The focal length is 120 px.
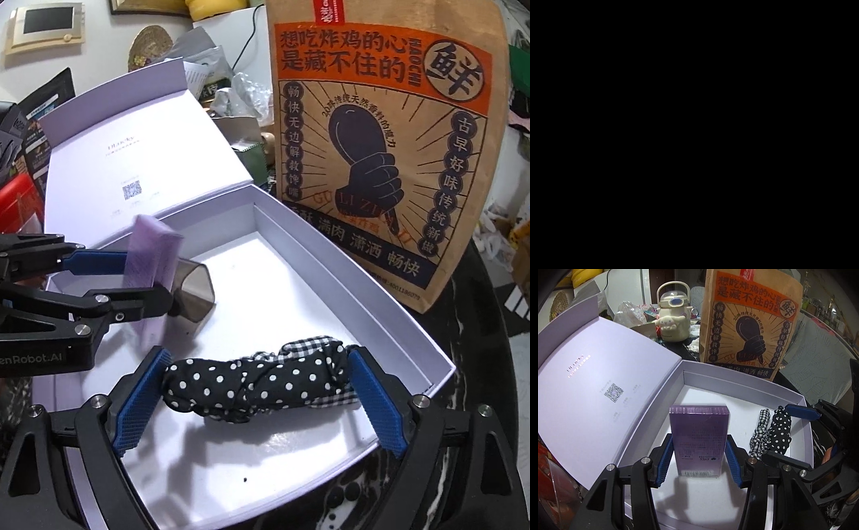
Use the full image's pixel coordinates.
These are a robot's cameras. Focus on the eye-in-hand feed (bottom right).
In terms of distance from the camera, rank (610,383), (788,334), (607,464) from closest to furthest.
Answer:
(607,464), (610,383), (788,334)

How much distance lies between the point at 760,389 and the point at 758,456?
0.107 meters

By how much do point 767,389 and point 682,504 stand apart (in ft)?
0.688

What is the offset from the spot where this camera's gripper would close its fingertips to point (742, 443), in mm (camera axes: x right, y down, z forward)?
(65, 23, 36)

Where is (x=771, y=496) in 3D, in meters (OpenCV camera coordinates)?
(0.106, 0.131, 0.115)

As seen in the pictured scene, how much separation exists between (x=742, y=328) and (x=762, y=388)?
100mm

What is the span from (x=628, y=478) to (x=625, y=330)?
0.709ft

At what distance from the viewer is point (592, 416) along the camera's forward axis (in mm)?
96

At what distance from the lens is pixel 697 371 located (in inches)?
7.82

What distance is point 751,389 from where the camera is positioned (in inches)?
7.43

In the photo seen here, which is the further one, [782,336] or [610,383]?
[782,336]

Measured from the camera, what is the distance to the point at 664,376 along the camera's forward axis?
160mm

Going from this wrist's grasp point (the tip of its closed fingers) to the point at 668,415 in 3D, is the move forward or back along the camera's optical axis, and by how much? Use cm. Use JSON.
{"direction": "forward", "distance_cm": 6.2}

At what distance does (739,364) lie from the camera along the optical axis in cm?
19.7

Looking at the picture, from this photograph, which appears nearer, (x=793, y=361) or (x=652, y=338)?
(x=652, y=338)

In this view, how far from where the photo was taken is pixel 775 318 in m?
0.122

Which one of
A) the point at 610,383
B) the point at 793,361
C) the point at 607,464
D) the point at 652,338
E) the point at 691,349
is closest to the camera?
the point at 607,464

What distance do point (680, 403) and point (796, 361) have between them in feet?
2.428

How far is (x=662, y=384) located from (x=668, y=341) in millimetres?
249

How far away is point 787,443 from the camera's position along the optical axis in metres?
0.120

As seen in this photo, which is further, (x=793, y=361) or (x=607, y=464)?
(x=793, y=361)

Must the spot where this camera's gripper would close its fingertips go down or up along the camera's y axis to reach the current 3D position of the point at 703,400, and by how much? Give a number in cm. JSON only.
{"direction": "up", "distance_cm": 4.3}

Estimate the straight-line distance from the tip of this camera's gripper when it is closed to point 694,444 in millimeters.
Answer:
21

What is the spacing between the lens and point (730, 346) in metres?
0.173

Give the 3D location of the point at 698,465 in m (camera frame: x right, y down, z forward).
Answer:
(0.000, 0.064, 0.120)

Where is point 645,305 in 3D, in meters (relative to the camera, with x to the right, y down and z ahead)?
(-0.320, -0.601, 0.507)

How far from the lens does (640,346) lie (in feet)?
0.523
